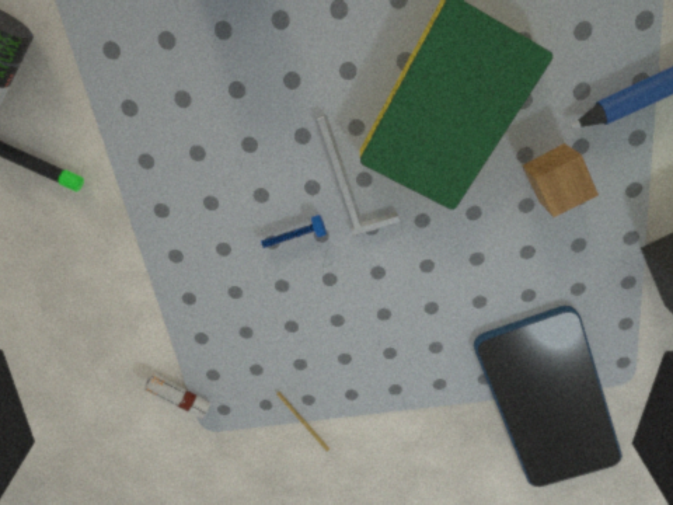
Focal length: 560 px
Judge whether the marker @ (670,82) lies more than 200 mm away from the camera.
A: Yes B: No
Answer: A: Yes
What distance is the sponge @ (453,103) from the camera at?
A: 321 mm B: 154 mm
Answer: A: 321 mm
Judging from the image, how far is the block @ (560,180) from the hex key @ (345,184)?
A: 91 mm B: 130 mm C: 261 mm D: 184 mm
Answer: B: 130 mm
